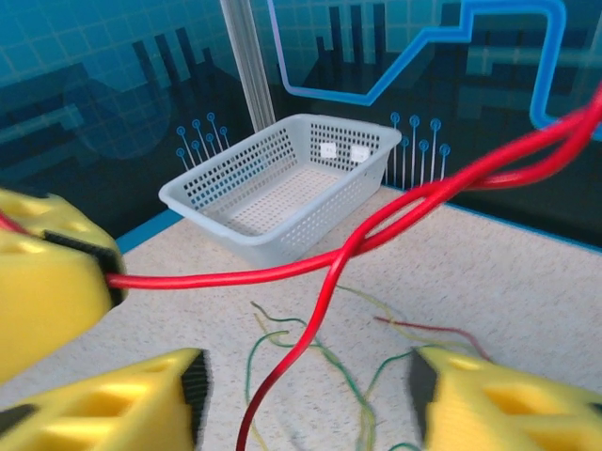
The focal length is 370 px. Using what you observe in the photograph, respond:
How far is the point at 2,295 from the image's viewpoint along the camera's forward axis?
0.218 ft

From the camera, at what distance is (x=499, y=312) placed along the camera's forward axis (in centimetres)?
43.1

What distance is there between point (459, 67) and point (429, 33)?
6.3cm

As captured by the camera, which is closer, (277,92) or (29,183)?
(29,183)

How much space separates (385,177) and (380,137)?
0.091m

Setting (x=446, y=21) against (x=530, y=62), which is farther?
(x=446, y=21)

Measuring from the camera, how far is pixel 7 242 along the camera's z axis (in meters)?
0.073

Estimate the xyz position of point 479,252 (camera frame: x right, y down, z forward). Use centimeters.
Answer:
(24.7, 3.2, 51.2)

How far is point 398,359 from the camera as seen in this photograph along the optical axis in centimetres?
40.6

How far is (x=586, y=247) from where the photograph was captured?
497 mm

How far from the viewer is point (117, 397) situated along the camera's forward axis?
2.83 inches

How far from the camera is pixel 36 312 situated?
0.232ft

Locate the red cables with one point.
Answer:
(235, 278)

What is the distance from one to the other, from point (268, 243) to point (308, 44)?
408mm

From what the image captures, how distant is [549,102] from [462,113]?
0.111 m

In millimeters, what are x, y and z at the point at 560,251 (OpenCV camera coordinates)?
(345, 29, 488)

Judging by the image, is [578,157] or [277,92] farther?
[277,92]

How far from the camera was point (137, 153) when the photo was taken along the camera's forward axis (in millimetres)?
688
